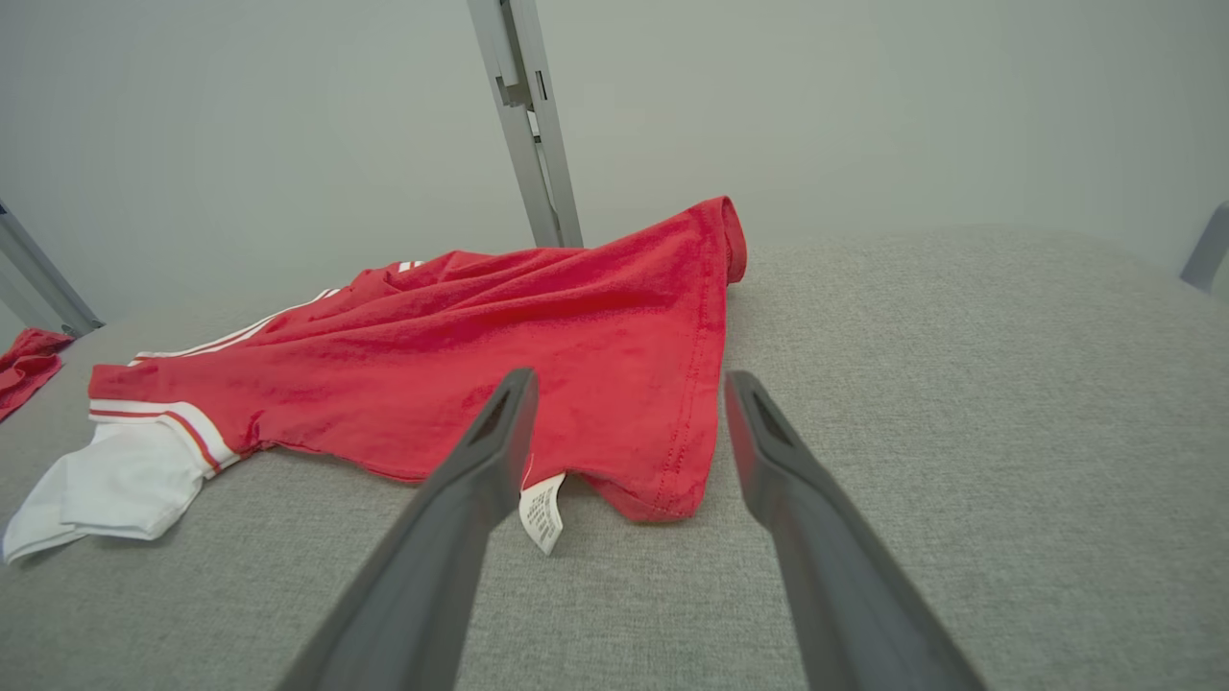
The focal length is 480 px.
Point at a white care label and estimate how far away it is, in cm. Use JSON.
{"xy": [540, 497], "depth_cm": 19.4}
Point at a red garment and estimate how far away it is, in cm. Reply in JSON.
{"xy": [360, 377], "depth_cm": 27.4}
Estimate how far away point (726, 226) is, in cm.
28.6
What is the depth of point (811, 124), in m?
0.617
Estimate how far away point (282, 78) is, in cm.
64.4
